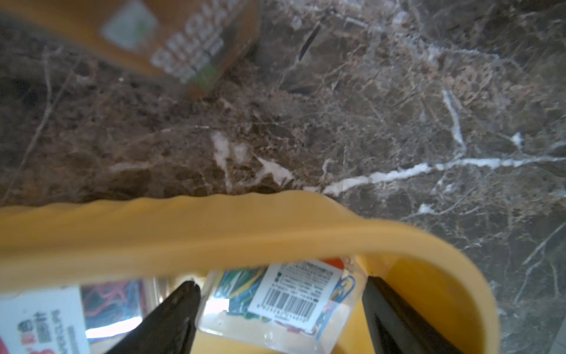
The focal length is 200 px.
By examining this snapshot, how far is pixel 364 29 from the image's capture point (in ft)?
0.313

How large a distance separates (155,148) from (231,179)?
0.036 meters

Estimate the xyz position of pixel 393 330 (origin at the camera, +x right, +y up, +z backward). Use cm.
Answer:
(4.1, -5.3, -7.3)

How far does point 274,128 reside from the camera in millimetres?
97

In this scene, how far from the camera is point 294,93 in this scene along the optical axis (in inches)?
3.76

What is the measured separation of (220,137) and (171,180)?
0.030 metres

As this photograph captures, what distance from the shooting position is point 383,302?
78 millimetres

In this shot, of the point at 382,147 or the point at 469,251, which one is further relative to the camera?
the point at 469,251

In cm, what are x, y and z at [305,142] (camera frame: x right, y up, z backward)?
(1.2, 1.6, -10.1)

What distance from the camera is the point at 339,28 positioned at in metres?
0.093

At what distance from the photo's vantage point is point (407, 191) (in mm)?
119

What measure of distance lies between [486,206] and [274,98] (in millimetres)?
155

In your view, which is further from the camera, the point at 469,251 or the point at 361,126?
the point at 469,251

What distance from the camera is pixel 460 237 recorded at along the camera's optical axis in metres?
0.134

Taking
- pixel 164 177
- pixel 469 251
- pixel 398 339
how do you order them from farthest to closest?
1. pixel 469 251
2. pixel 164 177
3. pixel 398 339

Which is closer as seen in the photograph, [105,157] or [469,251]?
[105,157]

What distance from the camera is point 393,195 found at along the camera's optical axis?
4.64 inches

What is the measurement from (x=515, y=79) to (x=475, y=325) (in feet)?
0.453

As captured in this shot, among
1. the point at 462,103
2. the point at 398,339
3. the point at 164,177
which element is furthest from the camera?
the point at 462,103

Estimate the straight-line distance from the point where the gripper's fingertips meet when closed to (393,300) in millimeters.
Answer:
47

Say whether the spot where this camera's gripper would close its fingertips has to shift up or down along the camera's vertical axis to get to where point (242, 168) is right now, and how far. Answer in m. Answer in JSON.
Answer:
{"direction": "up", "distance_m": 0.054}

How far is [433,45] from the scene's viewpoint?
103 millimetres

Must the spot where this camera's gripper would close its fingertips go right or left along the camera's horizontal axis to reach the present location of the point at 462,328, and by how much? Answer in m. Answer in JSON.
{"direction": "right", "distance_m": 0.052}

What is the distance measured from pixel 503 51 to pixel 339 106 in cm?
10.1

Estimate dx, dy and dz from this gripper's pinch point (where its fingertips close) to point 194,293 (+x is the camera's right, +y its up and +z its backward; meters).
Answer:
(-0.037, 0.005, 0.013)

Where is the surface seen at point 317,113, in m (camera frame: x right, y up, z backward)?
(0.018, 0.029, -0.100)
